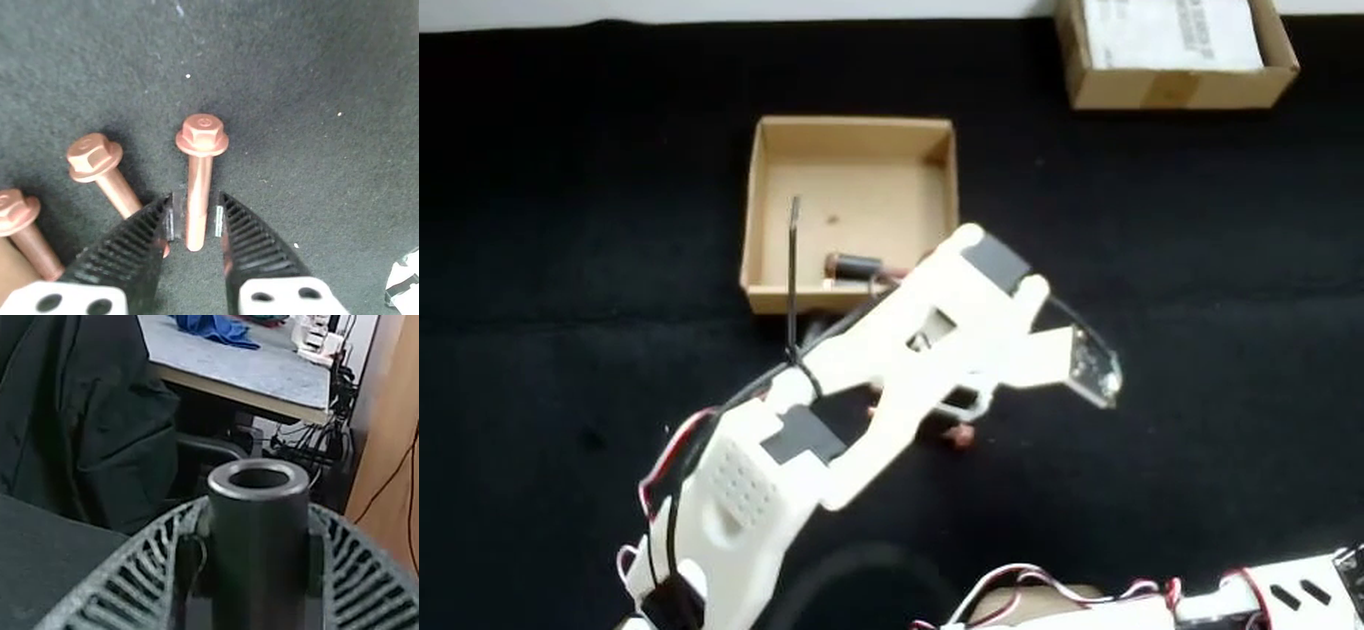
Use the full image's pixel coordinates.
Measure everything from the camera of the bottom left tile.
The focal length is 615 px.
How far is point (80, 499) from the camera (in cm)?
77.3
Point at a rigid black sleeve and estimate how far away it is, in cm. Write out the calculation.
Position in the image: (257, 596)
Opposite edges: (207, 562), (309, 562)
Size in the image = 309 - 207 = 102 px
Actual size ≈ 2.0 cm
Distance = focal length · actual size / size in the image = 615 · 2.0 / 102 = 12.1 cm
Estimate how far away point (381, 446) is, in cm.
110.4
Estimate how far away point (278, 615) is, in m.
0.122
